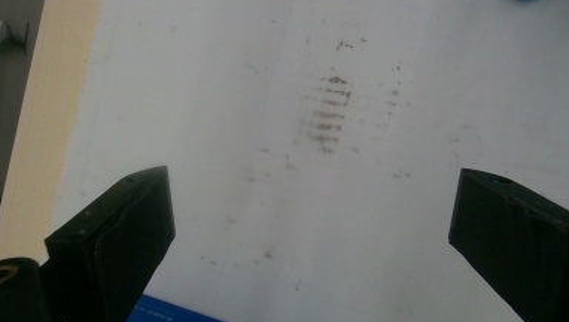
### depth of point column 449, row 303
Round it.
29 centimetres

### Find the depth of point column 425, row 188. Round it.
29 centimetres

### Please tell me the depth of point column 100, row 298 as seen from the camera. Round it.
6 centimetres

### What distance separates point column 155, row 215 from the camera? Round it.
8 centimetres

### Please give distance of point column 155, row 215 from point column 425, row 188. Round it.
27 centimetres

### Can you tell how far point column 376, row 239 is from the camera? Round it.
30 centimetres

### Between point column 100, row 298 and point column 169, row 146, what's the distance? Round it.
28 centimetres

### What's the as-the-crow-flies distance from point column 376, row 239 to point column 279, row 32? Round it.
22 centimetres

